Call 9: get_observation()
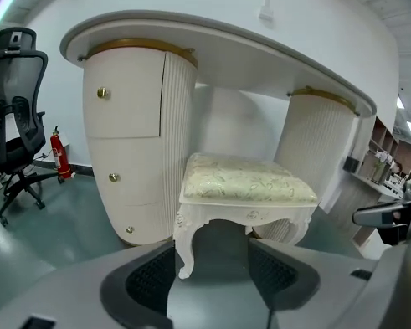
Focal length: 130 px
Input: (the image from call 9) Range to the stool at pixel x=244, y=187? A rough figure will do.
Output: 0.23 m.
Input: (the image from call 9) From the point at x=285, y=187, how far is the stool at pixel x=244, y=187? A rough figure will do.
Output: 0.11 m.
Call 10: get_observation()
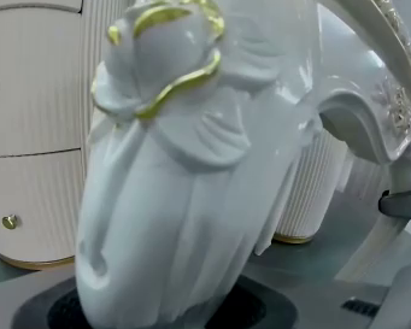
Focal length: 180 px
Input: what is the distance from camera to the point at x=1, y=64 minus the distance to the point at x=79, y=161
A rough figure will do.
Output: -0.13 m.
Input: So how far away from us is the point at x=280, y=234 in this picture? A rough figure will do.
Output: 0.51 m.
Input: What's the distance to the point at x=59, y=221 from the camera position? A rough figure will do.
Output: 0.25 m.
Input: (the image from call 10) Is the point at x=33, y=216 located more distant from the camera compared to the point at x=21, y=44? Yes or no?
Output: Yes.
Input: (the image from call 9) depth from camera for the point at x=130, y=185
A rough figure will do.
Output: 0.34 m.
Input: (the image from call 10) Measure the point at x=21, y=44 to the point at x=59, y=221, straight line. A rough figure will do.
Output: 0.29 m.
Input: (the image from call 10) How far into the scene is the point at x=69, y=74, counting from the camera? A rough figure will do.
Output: 0.19 m.
